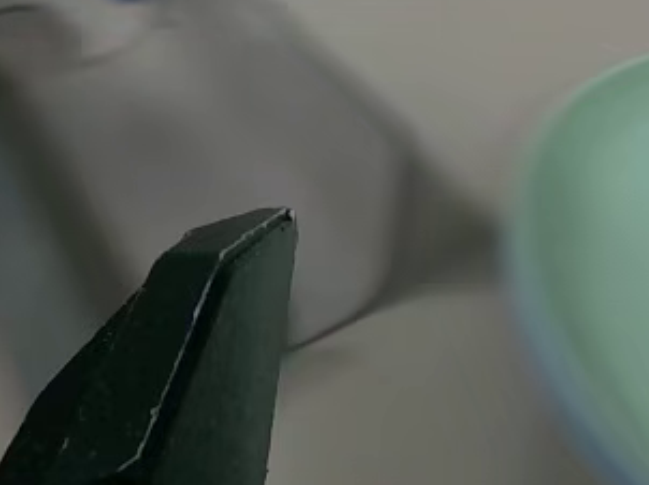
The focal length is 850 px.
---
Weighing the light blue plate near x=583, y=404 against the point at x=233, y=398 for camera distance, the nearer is the point at x=233, y=398.
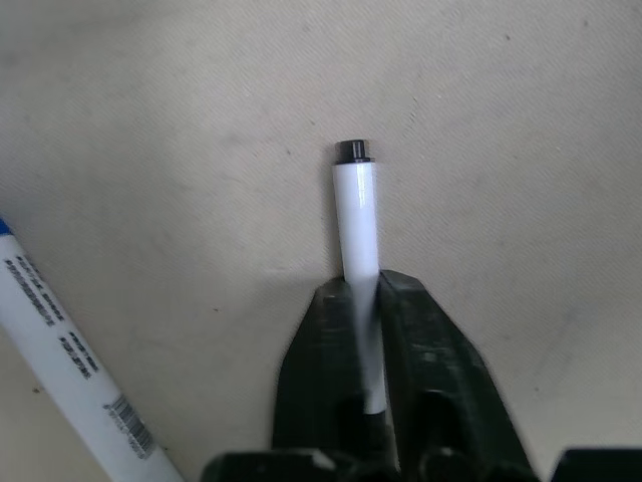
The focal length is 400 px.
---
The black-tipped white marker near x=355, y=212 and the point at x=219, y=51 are 52 mm apart.
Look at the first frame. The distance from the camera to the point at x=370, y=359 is 206 mm.
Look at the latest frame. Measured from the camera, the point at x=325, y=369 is 66 mm away.
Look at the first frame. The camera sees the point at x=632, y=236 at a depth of 214 mm.
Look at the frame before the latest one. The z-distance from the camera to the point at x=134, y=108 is 271 mm.
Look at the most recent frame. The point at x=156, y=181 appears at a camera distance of 103 mm.
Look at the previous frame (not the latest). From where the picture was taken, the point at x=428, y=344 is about 208 mm away.
